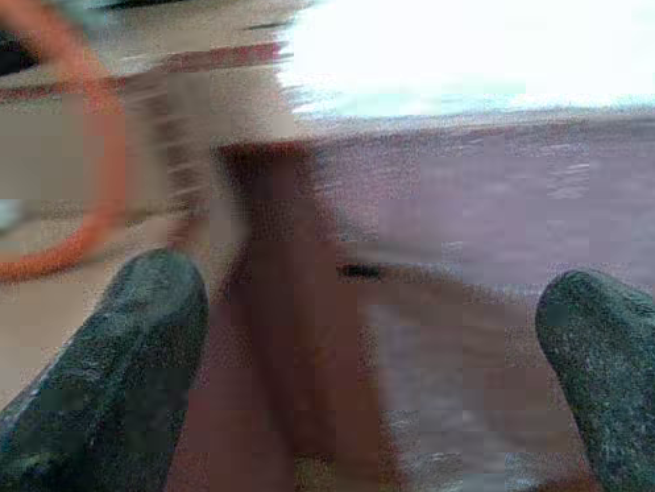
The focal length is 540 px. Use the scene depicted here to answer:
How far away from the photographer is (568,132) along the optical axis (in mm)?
378

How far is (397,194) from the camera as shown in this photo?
0.453m

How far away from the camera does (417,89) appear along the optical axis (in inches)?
14.74

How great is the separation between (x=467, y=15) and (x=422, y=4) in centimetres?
4.7

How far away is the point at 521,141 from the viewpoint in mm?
391

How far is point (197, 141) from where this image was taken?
0.436m

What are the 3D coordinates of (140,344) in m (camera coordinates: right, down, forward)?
(-0.024, 0.013, 0.070)

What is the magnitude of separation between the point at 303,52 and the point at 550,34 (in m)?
0.168

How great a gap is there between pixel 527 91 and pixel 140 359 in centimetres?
35.2

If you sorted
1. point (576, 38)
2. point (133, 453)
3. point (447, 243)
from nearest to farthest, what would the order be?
point (133, 453) < point (576, 38) < point (447, 243)

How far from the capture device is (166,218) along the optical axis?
43.0cm

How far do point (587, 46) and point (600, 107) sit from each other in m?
0.041

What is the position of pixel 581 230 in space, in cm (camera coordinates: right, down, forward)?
(21.2, -1.3, 43.7)

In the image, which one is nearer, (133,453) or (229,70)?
(133,453)

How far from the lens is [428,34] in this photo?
0.365 metres

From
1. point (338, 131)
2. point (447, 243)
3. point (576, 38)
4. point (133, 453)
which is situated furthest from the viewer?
point (447, 243)

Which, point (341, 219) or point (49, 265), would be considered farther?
point (341, 219)

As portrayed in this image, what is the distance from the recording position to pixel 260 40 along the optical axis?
423 millimetres

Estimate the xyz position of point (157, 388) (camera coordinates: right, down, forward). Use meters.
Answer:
(-0.024, 0.020, 0.075)

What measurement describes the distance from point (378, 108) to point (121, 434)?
353 millimetres

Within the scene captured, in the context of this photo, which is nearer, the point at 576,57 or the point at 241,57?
the point at 576,57

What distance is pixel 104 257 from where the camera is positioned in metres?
0.393

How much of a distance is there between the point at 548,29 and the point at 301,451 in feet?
2.294
